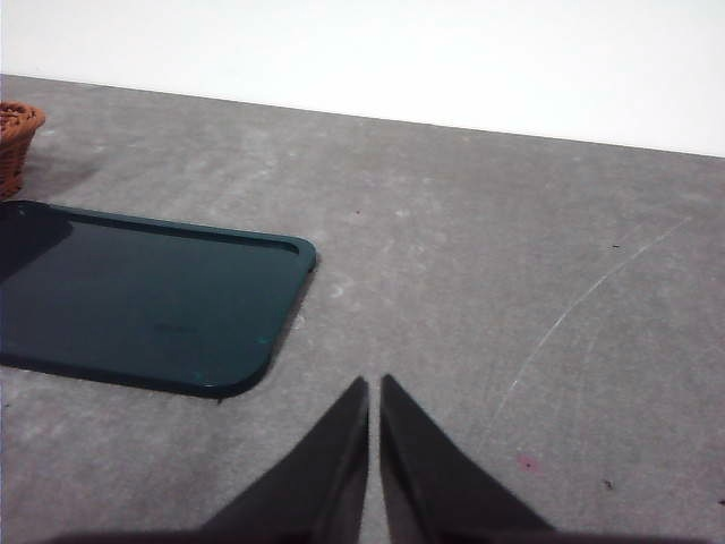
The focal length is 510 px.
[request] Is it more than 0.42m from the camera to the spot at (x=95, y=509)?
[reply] no
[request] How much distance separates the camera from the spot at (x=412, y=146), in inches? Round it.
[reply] 24in
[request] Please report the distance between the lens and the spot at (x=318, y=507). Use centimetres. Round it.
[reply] 7cm
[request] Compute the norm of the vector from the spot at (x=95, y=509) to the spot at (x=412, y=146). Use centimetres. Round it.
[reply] 50cm
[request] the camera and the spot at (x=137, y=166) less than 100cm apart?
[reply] yes
